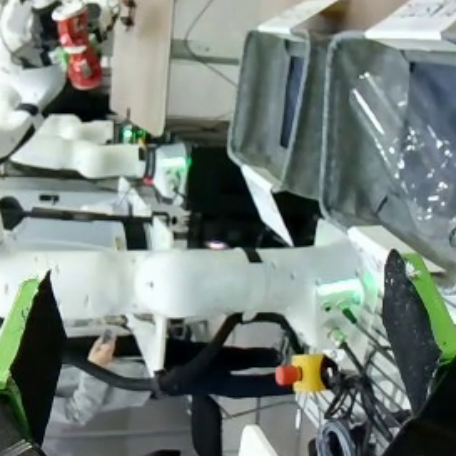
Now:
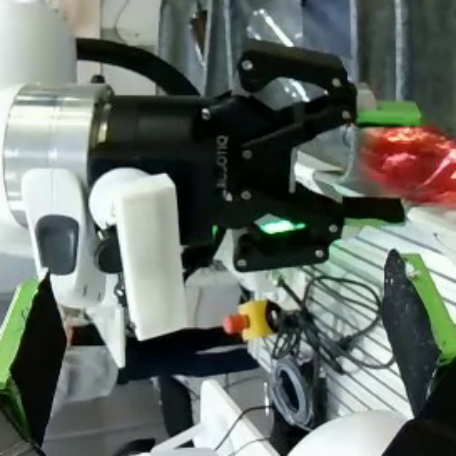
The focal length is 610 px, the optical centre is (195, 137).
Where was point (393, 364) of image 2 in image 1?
hidden
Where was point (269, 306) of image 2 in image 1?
[325, 362]
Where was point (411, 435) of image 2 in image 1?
on the gripper
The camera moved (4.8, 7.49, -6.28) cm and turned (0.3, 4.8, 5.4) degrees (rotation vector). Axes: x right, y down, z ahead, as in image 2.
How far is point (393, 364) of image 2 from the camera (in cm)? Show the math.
Same point in image 1: hidden, so can't triangulate
Depth ≈ 82.8 cm
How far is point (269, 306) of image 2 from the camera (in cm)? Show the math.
Same point in image 1: (325, 362)
Lens distortion: too large to triangulate
Depth ≈ 113.6 cm
